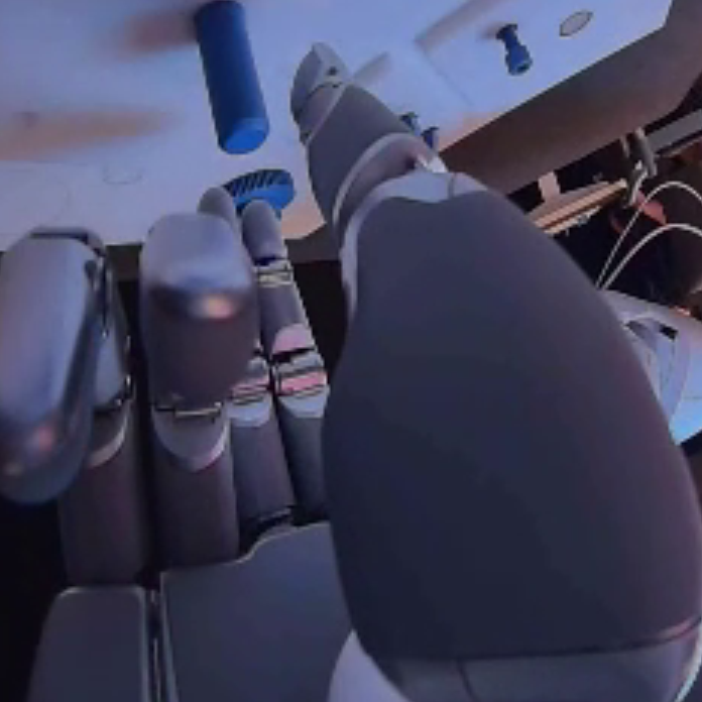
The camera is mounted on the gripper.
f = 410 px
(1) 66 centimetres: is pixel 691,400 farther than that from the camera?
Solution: No.
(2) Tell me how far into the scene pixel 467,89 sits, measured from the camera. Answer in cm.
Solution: I'd estimate 22.7 centimetres.
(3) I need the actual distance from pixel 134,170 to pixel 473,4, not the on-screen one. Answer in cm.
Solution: Best guess: 17.9 centimetres.
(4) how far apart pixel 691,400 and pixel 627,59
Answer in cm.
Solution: 25.3 centimetres
